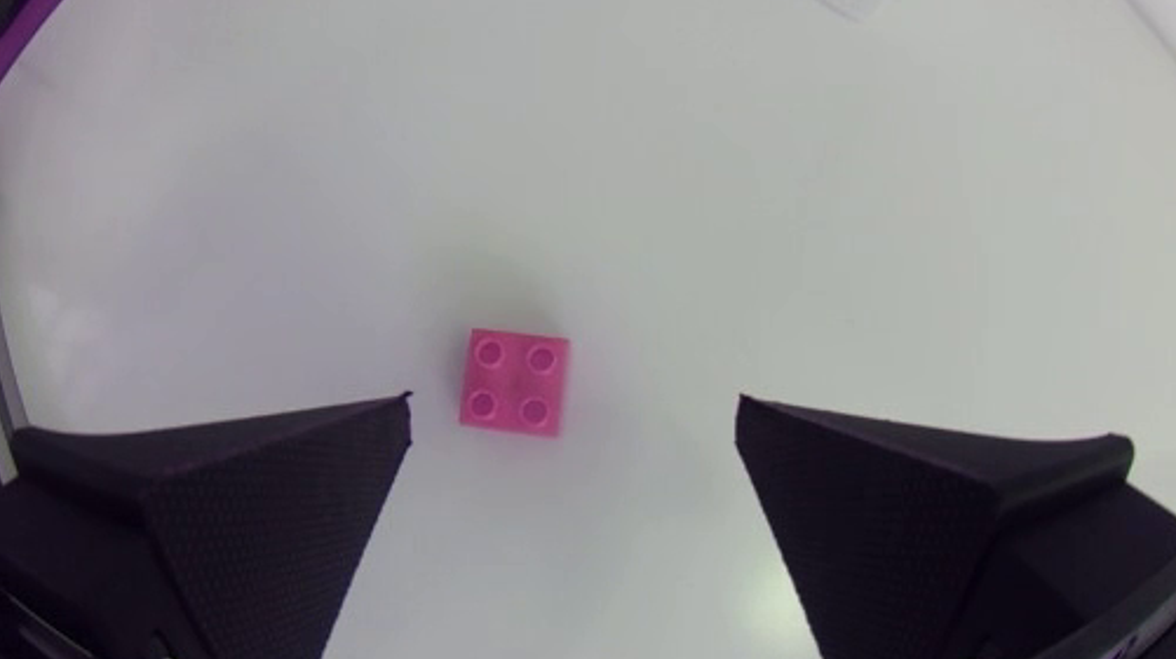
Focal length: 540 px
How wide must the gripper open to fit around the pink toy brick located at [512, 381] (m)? 0.030 metres.
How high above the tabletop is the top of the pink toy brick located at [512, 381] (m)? 0.020 metres.
